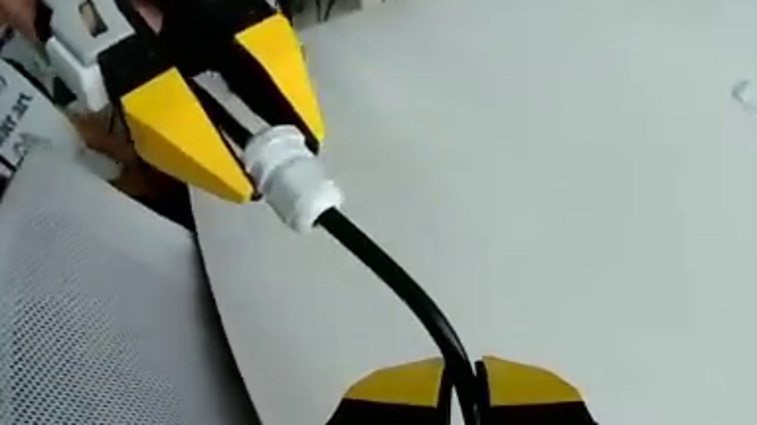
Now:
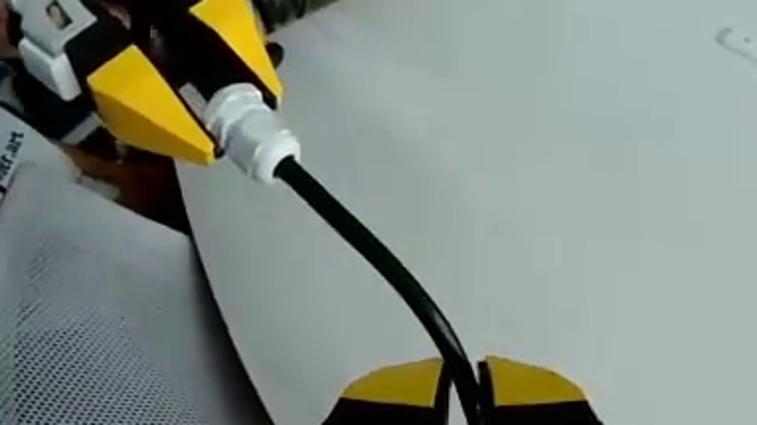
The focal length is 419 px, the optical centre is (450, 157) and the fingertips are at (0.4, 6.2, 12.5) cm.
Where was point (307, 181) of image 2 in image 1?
[345, 226]
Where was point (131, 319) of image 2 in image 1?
[129, 313]
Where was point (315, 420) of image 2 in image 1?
[319, 420]
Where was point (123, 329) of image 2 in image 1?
[120, 321]
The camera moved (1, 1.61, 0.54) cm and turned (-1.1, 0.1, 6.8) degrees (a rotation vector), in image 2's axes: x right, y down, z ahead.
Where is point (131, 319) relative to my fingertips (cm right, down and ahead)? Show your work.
In image 1: (129, 313)
Lens distortion: too large to triangulate
Depth ≈ 20.5 cm
Right of the camera ≈ -21.5 cm
Down from the camera ≈ 10.9 cm
From the fingertips = (right, down, depth) - fingertips = (-21.5, 10.9, 20.5) - (0.4, 6.2, 12.5) = (-21.9, 4.7, 8.0) cm
Between the fingers? no
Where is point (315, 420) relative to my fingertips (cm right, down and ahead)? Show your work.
In image 1: (319, 420)
Lens distortion: too large to triangulate
Depth ≈ 20.3 cm
Right of the camera ≈ -8.0 cm
Down from the camera ≈ 15.6 cm
From the fingertips = (right, down, depth) - fingertips = (-8.0, 15.6, 20.3) - (0.4, 6.2, 12.5) = (-8.4, 9.4, 7.8) cm
Between the fingers? no
